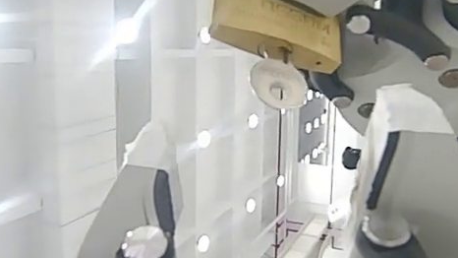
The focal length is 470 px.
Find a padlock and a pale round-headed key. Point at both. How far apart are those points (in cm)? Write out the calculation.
Padlock: pixel (265, 17), depth ~ 16.6 cm
Pale round-headed key: pixel (280, 84), depth ~ 17.9 cm
Difference in the image plane ~ 2.3 cm
Depth difference = 17.9 - 16.6 = 1.3 cm
Distance = sqrt(difference in the image plane**2 + depth difference**2) = sqrt(2.3**2 + 1.3**2) = 2.6 cm
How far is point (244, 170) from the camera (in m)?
6.528
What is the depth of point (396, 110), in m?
0.112
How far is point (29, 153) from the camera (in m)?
3.836
